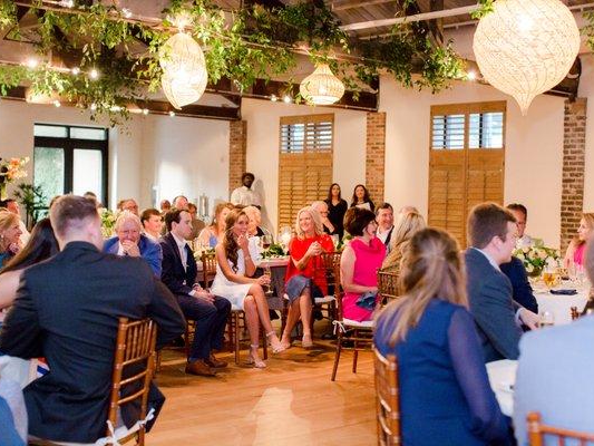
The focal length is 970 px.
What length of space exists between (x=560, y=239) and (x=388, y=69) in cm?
379

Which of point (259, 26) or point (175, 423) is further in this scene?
point (259, 26)

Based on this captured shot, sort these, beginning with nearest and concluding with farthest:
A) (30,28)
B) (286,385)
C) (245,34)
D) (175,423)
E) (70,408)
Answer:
(70,408), (175,423), (286,385), (245,34), (30,28)

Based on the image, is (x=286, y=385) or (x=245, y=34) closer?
(x=286, y=385)

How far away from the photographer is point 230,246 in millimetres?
8071

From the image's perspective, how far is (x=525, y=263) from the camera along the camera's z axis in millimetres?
7491

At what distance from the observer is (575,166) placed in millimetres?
12608

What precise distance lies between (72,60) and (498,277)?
820 centimetres

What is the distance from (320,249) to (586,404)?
19.9 ft

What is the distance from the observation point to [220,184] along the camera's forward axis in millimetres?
18543

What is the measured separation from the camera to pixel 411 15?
10683 mm

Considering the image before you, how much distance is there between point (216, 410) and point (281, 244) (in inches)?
152

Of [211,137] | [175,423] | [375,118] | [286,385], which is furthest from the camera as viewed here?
[211,137]

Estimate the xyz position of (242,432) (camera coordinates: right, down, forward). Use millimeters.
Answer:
(-328, 1257, 5832)

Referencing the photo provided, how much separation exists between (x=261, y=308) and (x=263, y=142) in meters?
9.80

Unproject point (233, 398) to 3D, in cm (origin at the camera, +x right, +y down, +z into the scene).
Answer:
(-44, 122, 673)

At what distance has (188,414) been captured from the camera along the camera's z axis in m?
6.25

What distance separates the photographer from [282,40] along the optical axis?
9.17m

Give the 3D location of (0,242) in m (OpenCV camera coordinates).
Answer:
(-1.86, 0.12, 6.07)

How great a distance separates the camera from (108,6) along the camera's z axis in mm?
8197

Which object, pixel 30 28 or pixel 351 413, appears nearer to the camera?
pixel 351 413

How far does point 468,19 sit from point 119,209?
16.7 ft

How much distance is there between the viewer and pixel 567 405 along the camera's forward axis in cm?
253
